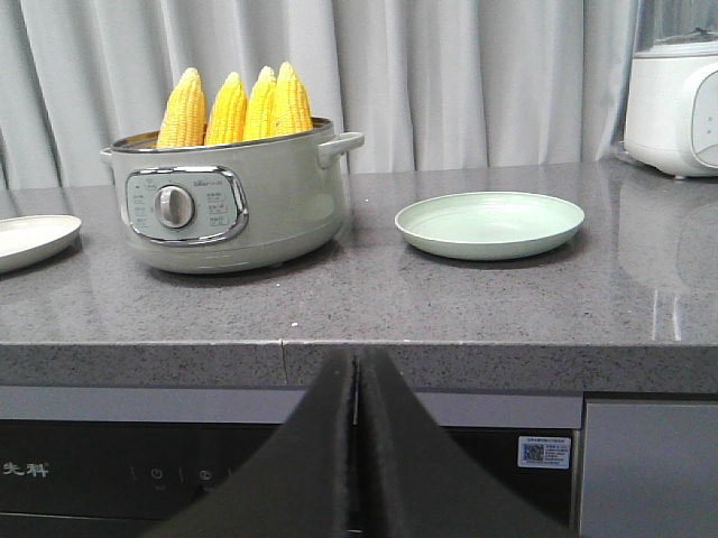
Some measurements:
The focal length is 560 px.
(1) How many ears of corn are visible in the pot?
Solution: There are four ears of corn visible in the pot.
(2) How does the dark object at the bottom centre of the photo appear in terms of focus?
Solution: It appears blurred and out of focus.
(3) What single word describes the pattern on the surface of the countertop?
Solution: Speckled
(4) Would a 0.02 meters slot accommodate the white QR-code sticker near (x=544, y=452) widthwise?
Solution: No.
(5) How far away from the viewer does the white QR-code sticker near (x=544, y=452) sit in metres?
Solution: ~0.445 meters.
